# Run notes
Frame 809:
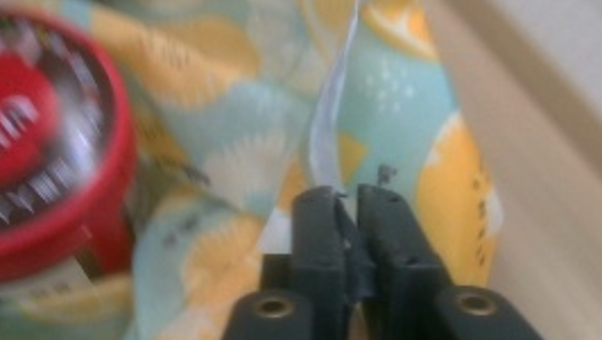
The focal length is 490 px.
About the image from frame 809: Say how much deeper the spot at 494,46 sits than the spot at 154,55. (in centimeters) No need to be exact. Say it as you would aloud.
Thirteen centimetres
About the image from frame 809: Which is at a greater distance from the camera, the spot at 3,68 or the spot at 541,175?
The spot at 541,175
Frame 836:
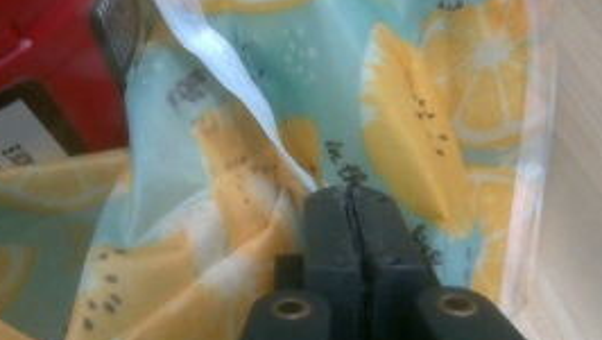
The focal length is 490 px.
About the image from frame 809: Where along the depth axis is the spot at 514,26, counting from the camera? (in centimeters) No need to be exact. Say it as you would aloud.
Twenty-one centimetres
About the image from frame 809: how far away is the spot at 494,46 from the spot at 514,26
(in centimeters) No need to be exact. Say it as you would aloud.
Five centimetres
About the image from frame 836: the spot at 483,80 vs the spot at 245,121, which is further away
The spot at 483,80
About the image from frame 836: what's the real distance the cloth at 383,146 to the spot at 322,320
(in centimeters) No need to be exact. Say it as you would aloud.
Five centimetres
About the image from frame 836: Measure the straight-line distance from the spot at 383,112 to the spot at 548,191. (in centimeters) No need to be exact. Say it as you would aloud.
Seven centimetres
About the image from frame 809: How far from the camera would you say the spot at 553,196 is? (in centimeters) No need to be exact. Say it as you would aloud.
Twenty-two centimetres
